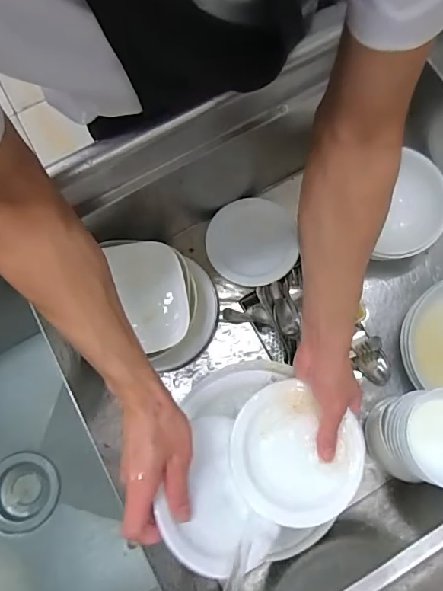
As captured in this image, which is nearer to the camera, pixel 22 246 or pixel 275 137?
pixel 22 246

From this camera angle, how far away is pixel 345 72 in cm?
32.7

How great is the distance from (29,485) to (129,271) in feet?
1.365

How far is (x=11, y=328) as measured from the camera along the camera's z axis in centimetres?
75.7

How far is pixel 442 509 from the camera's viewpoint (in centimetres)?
55.2

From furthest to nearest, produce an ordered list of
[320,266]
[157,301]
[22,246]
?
1. [157,301]
2. [320,266]
3. [22,246]

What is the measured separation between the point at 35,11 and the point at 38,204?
0.588ft

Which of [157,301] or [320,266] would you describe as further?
[157,301]

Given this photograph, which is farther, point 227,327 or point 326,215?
point 227,327

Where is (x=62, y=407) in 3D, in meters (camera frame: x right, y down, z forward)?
(-0.261, 0.183, 0.758)

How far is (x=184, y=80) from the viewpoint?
0.509 metres

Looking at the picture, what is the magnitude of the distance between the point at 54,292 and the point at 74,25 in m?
0.223

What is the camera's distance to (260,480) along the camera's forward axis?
0.489 m

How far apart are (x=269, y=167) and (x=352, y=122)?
40.1cm

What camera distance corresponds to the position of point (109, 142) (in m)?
0.503

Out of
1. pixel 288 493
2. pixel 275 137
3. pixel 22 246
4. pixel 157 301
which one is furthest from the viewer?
pixel 275 137

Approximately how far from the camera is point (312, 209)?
423 mm

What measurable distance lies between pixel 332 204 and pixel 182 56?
257 millimetres

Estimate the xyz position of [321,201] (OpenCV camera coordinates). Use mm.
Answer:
(97, -91, 413)

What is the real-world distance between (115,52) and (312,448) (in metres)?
0.438

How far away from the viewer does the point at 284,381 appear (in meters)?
0.524

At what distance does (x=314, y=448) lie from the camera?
508mm

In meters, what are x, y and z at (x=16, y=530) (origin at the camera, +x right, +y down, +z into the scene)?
(-0.311, 0.358, 0.717)
